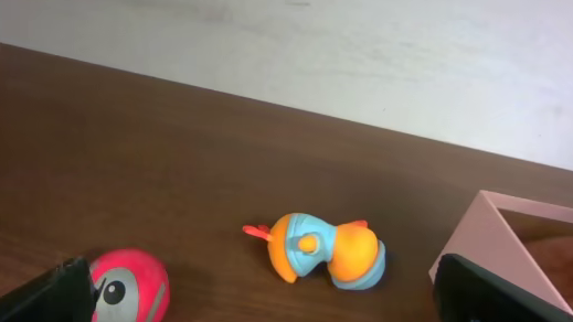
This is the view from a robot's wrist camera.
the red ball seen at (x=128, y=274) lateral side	left
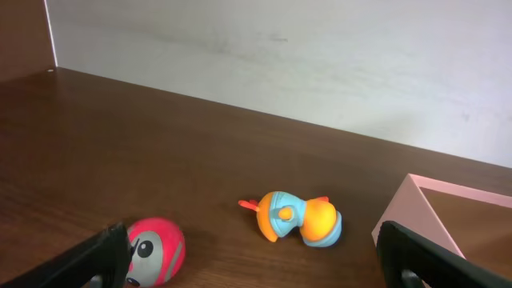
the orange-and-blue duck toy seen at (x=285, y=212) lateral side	right
